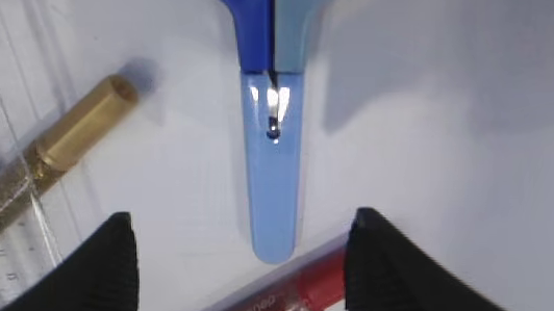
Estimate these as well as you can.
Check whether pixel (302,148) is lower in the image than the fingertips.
No
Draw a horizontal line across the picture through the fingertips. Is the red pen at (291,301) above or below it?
Below
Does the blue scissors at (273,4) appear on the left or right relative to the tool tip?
Right
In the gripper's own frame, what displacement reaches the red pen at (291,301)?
Right by 1.8 cm, down by 5.4 cm, forward by 3.1 cm
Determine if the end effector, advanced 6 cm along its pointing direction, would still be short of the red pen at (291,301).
No
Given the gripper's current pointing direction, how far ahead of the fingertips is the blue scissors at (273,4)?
About 3.8 cm
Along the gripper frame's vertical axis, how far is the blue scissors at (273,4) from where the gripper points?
Up by 4.4 cm
